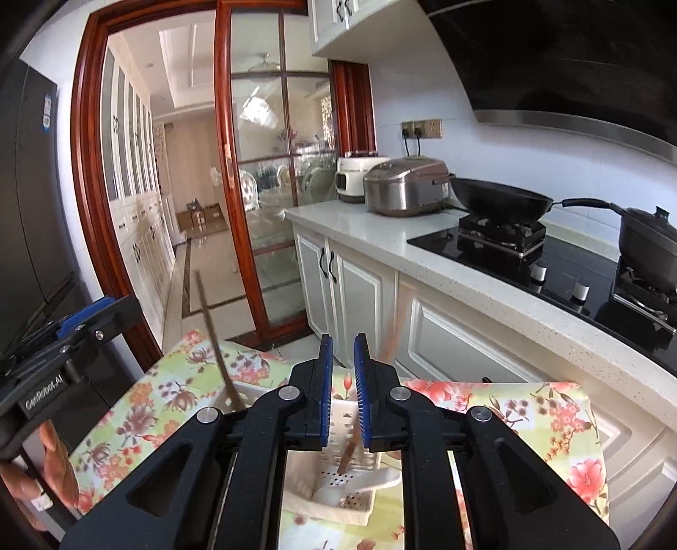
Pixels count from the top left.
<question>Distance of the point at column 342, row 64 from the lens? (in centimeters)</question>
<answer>Approx. 115.6 cm</answer>
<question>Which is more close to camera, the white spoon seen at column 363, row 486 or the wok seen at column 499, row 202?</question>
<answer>The white spoon</answer>
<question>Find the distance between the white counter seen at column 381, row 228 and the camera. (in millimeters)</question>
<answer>Approx. 820 mm</answer>
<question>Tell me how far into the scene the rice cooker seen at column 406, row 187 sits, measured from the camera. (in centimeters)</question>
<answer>Approx. 85.8 cm</answer>
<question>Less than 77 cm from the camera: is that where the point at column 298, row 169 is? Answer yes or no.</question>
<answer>No</answer>
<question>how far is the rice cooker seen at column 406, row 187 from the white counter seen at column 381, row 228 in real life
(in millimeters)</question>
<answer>Approx. 192 mm</answer>
